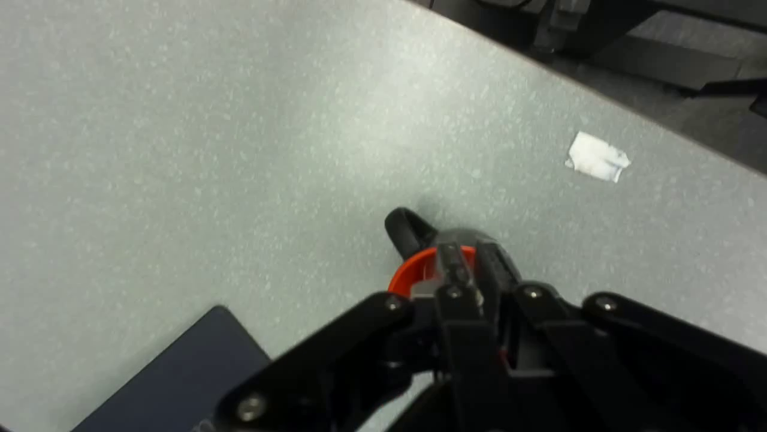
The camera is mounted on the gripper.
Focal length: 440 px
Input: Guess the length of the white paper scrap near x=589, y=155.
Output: 38 mm
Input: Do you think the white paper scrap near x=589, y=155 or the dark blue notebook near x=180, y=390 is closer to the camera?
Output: the white paper scrap
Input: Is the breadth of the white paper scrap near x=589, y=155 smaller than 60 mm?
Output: yes
